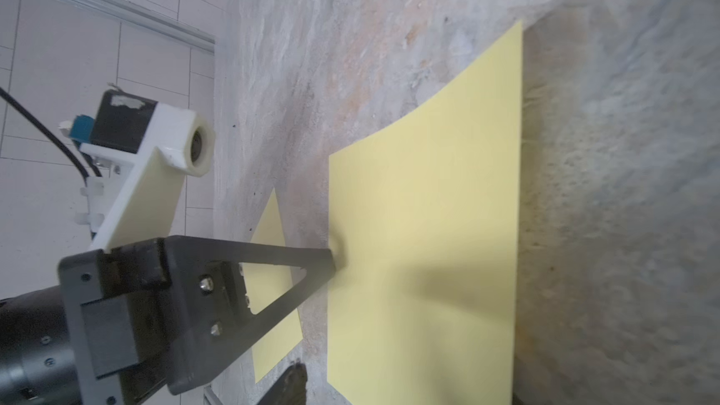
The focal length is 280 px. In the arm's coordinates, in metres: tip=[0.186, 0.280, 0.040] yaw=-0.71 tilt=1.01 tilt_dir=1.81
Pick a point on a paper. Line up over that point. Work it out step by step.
Paper: at (423, 185)
Where the gripper would land: (448, 354)
Offset right in the image: about -0.013 m
Offset up in the image: about 0.065 m
Image right, in the arm's axes = (cos(yaw), sin(yaw)) = (cos(-0.71), sin(-0.71)) = (0.758, -0.652)
Image up, in the arm's axes = (-sin(yaw), cos(yaw)) = (0.652, 0.758)
Move = offset right * image right + offset up * image up = -0.013 * (0.758, -0.652) + 0.065 * (0.652, 0.758) = (0.033, 0.058) m
New position = tip + move = (0.186, 0.280) + (0.033, 0.058) = (0.219, 0.338) m
Length of the move = sqrt(0.033^2 + 0.058^2) = 0.067 m
Lined up to begin with (within 0.02 m)? 0.067 >= 0.02, so no
